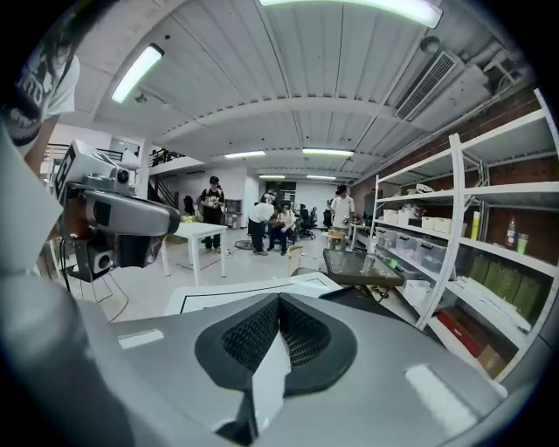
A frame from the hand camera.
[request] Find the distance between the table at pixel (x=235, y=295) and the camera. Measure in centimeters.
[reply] About 40.1 centimeters from the camera.
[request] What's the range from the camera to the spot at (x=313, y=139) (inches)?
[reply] It's 116.8 inches away.
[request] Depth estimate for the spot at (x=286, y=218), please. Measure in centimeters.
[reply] Approximately 322.9 centimeters.
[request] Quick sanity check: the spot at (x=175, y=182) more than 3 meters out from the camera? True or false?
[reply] true
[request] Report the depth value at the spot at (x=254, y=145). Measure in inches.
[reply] The camera is 138.1 inches from the spot at (x=254, y=145).
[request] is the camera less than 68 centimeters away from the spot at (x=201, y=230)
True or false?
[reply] false
